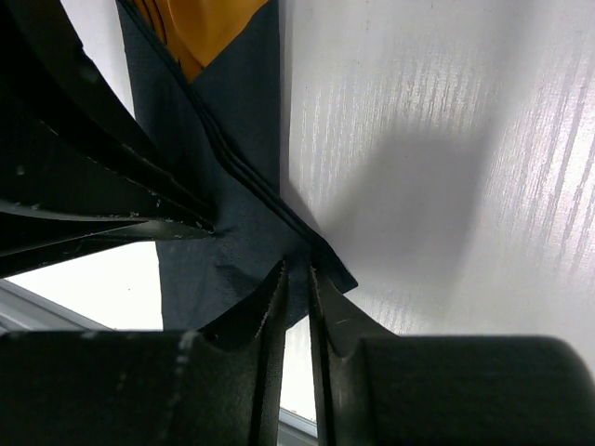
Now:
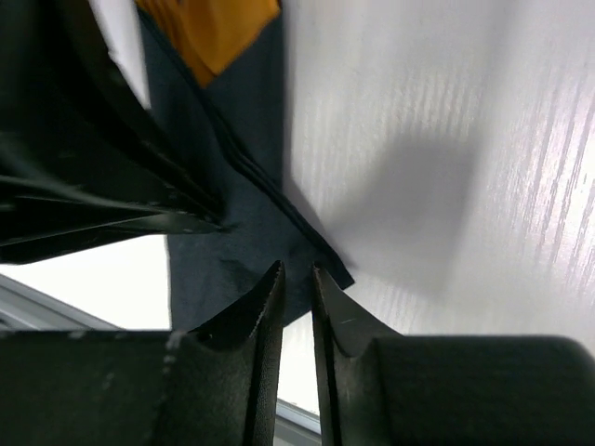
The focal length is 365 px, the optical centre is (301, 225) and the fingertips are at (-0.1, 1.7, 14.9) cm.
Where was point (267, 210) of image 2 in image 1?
[263, 215]
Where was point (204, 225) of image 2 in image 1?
[195, 231]
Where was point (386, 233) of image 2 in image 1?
[389, 237]
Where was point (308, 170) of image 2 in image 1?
[306, 172]
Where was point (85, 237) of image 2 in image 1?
[67, 248]
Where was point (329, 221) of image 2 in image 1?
[328, 225]
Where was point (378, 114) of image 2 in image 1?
[383, 111]
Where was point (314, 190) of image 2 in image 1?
[313, 193]
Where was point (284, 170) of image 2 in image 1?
[280, 172]
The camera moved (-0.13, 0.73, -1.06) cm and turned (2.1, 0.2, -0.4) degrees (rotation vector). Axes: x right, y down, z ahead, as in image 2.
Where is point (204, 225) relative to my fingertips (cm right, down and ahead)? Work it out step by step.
In image 1: (195, 231)
Lens distortion: small
Without the rotation = (195, 231) rotated by (-2.1, -0.2, 0.4) degrees = (193, 244)
Shift in y = 244 − 225 = 19 px
Pixels from centre = 244 − 225 = 19 px
Depth = (focal length × move down − pixels from centre × move ahead) ÷ shift = (365 × 0.73 − 19 × (-1.06)) ÷ 19 = (266.45 − (-20.14)) ÷ 19 = 286.59 ÷ 19 = 15.1 cm
Right of the camera = (x − centre x) × depth ÷ focal length = (204 − 301) × 15.1 ÷ 365 = -4.0 cm
Down from the camera = (y − centre y) × depth ÷ focal length = (225 − 225) × 15.1 ÷ 365 = 0.0 cm
Offset = (right, down, depth) − fingertips = (-4.0, 0.0, 15.1) − (-0.1, 1.7, 14.9) = (-3.9, -1.7, 0.2) cm
Would the fingertips close on that exact spot? maybe
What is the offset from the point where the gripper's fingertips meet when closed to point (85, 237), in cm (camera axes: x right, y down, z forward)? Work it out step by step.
In image 1: (67, 248)
Lens distortion: small
Without the rotation = (67, 248) rotated by (-2.1, -0.2, 0.4) degrees = (64, 260)
Shift in y = 260 − 237 = 23 px
Pixels from centre = 260 − 225 = 35 px
Depth = (focal length × move down − pixels from centre × move ahead) ÷ shift = (365 × 0.73 − 35 × (-1.06)) ÷ 23 = (266.45 − (-37.1)) ÷ 23 = 303.55 ÷ 23 = 13.2 cm
Right of the camera = (x − centre x) × depth ÷ focal length = (85 − 301) × 13.2 ÷ 365 = -7.8 cm
Down from the camera = (y − centre y) × depth ÷ focal length = (237 − 225) × 13.2 ÷ 365 = 0.4 cm
Offset = (right, down, depth) − fingertips = (-7.8, 0.4, 13.2) − (-0.1, 1.7, 14.9) = (-7.7, -1.3, -1.7) cm
Would the fingertips close on that exact spot? no
